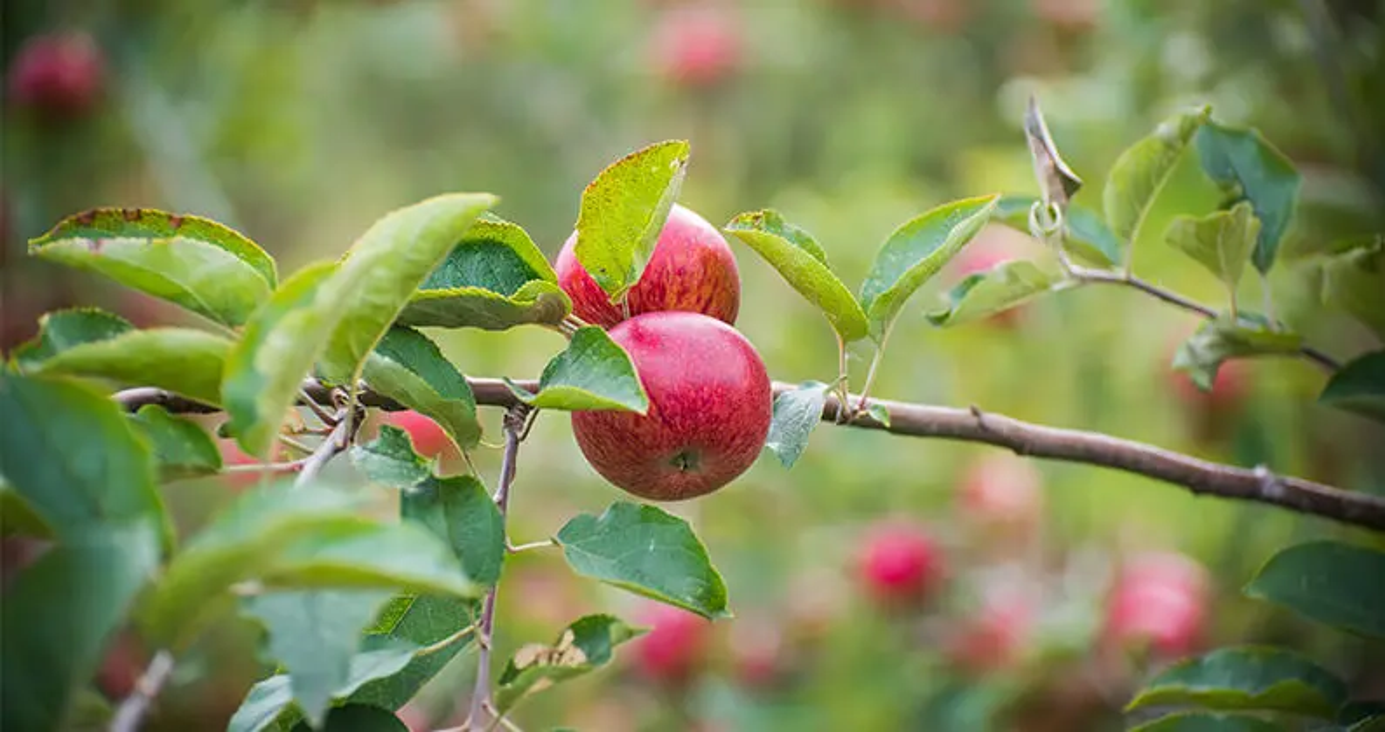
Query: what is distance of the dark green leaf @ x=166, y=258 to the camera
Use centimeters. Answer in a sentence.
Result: I'd estimate 66.5 centimetres.
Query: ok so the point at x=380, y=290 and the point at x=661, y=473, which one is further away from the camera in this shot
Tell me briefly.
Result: The point at x=661, y=473, by depth.
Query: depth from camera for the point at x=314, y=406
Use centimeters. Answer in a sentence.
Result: Its depth is about 72.2 centimetres.
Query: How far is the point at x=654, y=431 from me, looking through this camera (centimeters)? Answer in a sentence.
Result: I'd say 74.6 centimetres.
